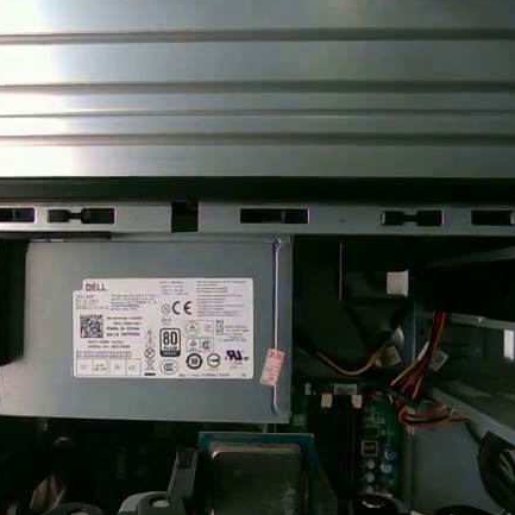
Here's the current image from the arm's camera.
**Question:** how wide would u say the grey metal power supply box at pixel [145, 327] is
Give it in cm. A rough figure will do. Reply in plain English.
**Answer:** To fit around the grey metal power supply box at pixel [145, 327], the fingers should spread 8 centimeters.

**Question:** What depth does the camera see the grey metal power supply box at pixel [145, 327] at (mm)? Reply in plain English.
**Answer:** Relative to the camera, the grey metal power supply box at pixel [145, 327] sits at a depth of 201 millimeters.

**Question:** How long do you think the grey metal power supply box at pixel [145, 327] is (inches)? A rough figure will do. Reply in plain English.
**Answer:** Based on the photo, the length of the grey metal power supply box at pixel [145, 327] is estimated at 5 inches.

